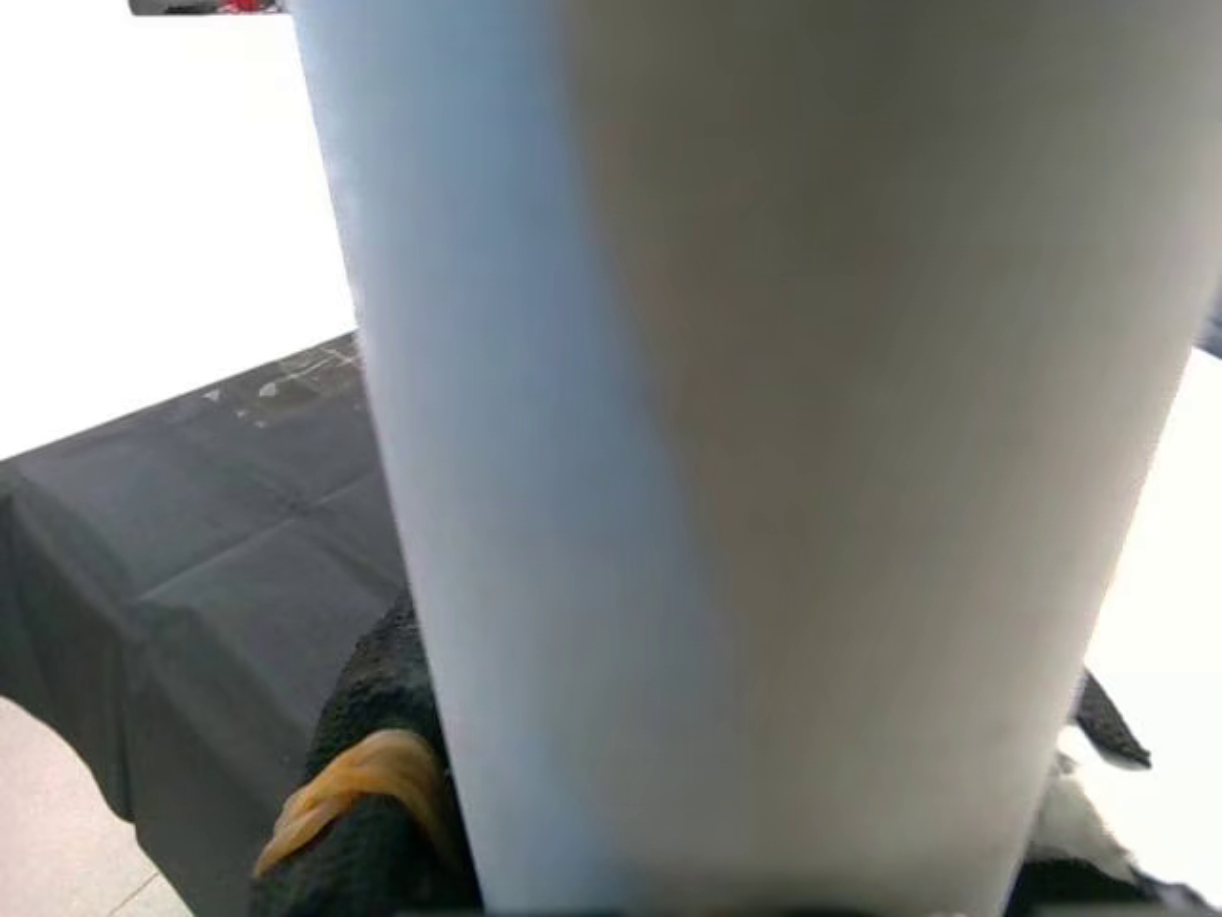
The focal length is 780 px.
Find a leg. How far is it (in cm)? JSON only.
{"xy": [766, 421], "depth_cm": 4.3}
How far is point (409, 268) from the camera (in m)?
0.046
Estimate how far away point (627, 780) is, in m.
0.056
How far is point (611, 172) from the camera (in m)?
0.039
